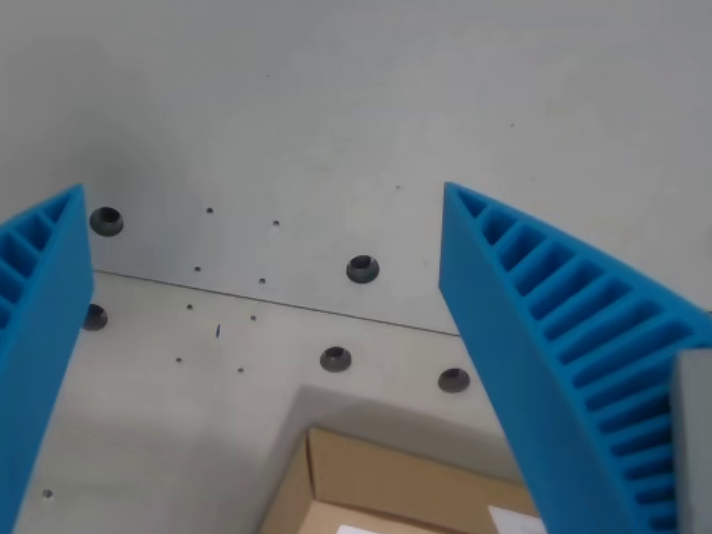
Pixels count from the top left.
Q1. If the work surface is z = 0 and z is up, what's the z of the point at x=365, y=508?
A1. 6 centimetres.

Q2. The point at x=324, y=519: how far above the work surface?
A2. 6 centimetres.

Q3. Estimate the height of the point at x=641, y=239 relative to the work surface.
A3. 0 centimetres.

